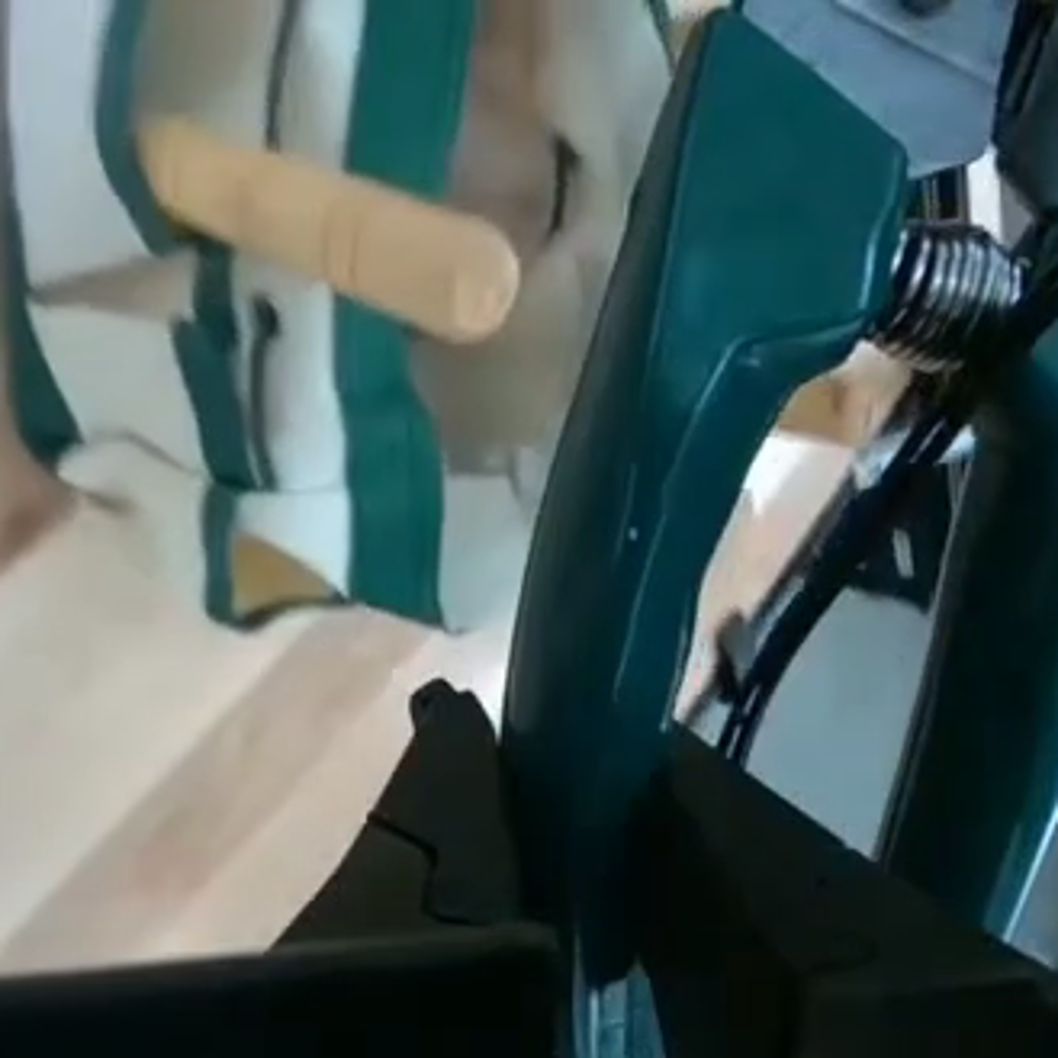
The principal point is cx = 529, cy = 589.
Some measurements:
Compute the position of the wooden trowel handle relative to the camera in millimeters. Axis convention: x right, y up, z backward. Answer: [-18, 48, -149]
